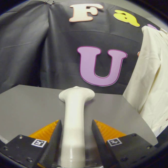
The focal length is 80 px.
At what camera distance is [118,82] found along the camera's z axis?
50.6 centimetres

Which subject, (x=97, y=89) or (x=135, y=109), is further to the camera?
(x=97, y=89)

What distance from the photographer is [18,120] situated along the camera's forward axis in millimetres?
126

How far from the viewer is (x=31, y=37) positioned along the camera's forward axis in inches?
12.20

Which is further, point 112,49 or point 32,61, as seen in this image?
point 112,49

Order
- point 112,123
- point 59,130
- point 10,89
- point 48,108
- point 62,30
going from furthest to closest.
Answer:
point 62,30, point 10,89, point 48,108, point 112,123, point 59,130

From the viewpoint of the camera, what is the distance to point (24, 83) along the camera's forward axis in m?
0.348

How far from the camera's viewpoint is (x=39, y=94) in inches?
11.22

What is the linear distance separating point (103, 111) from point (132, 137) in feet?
0.536

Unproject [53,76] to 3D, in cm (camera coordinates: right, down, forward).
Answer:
(-20.1, -5.6, 50.2)

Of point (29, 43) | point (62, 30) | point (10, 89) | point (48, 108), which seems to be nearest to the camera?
point (48, 108)

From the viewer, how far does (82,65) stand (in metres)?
0.515

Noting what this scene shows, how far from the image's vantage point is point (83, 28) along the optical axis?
1.350 feet

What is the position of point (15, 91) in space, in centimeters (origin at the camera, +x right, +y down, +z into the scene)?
(-30.6, 3.3, 26.6)

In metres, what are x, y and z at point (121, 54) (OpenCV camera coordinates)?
(0.239, -0.218, 0.434)

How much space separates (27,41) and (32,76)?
0.248 m

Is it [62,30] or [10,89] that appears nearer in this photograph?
[10,89]

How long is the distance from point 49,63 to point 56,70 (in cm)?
7.6

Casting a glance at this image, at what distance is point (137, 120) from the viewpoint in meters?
0.173

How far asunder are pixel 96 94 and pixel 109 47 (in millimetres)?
350

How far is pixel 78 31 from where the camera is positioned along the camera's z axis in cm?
42.2

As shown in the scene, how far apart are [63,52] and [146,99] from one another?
52.0 centimetres

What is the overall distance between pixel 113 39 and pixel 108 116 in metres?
0.504
